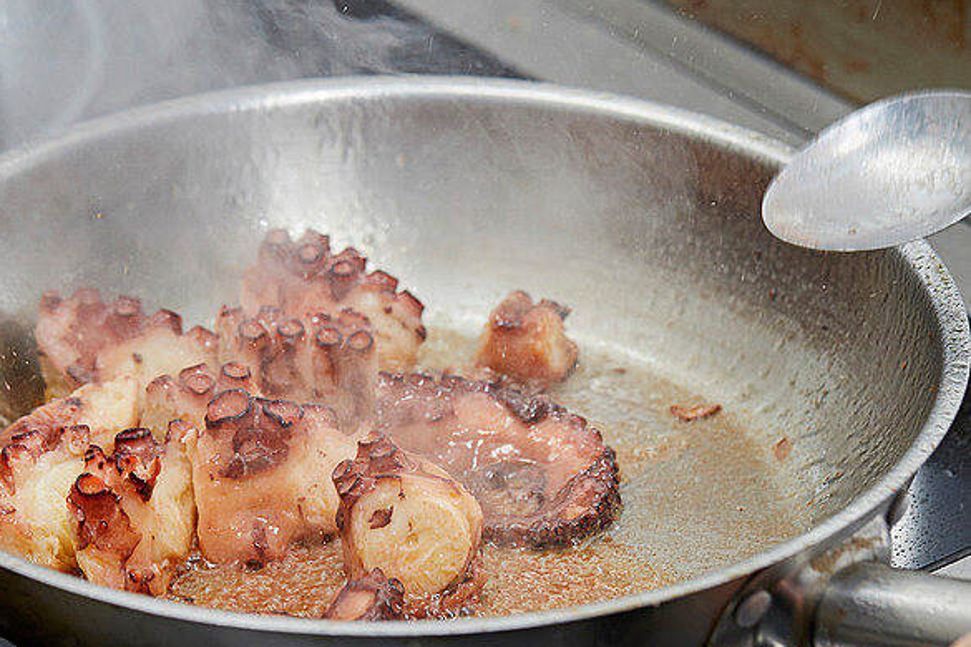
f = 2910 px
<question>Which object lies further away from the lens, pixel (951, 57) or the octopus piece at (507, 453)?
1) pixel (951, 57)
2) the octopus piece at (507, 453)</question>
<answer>1</answer>
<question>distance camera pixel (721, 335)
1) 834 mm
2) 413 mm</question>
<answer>1</answer>
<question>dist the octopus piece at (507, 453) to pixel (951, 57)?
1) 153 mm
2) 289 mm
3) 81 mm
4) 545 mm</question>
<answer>2</answer>
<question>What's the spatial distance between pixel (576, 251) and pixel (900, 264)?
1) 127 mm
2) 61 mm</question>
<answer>1</answer>
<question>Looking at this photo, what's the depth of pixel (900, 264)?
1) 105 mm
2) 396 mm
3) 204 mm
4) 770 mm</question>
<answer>4</answer>
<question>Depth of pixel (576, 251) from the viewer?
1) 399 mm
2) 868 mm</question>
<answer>2</answer>
